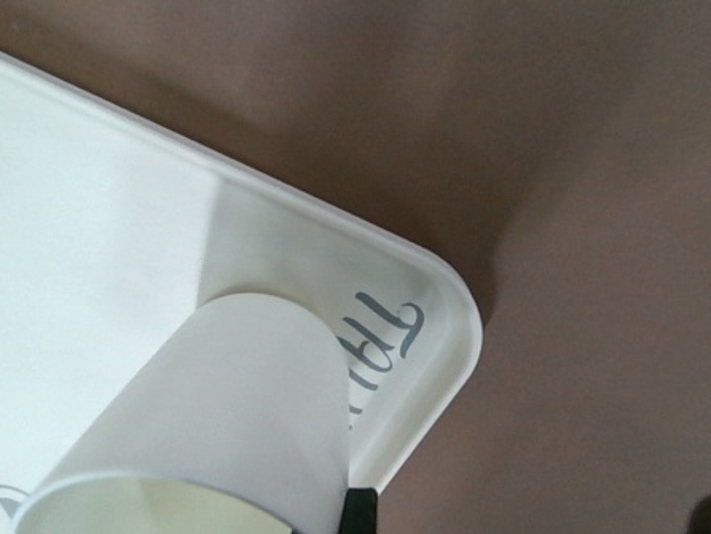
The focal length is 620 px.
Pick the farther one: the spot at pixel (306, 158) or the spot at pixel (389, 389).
the spot at pixel (389, 389)
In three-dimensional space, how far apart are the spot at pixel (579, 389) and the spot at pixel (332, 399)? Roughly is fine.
approx. 10 cm
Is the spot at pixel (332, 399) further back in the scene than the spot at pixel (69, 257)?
no
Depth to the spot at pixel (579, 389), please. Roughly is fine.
approx. 21 cm
